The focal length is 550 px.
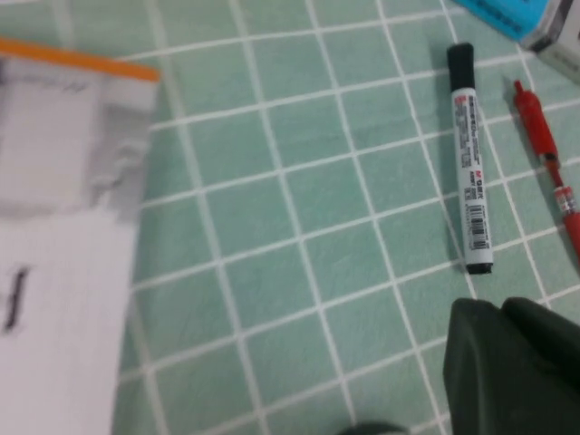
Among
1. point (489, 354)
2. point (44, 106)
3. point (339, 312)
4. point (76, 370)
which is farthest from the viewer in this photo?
point (339, 312)

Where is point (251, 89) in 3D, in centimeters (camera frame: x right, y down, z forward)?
(-2.5, -8.2, 33.7)

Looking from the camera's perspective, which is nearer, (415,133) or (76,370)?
(76,370)

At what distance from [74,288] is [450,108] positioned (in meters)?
0.259

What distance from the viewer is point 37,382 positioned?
0.841ft

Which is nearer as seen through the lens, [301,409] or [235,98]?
[301,409]

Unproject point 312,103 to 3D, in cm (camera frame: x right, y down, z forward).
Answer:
(1.3, -7.5, 34.5)

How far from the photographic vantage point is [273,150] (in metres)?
0.331

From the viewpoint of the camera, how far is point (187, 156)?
12.49 inches

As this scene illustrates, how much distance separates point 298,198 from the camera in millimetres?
328

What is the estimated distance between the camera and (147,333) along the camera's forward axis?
290mm

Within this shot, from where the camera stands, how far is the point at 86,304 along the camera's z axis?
0.269 m

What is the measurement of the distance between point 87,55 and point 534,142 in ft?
0.939

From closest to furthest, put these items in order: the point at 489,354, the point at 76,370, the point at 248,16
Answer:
the point at 489,354 < the point at 76,370 < the point at 248,16

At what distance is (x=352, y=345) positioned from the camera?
31.7 centimetres

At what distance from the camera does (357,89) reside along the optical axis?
1.169 feet

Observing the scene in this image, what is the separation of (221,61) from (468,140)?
0.546ft

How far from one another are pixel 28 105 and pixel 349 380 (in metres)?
0.225

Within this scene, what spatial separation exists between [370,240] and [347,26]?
0.144 meters

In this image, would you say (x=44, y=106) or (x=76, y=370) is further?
(x=44, y=106)

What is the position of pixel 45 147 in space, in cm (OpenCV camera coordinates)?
(-12.4, -3.8, 28.1)

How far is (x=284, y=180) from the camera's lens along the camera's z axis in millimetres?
329

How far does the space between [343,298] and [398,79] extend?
15.1 centimetres
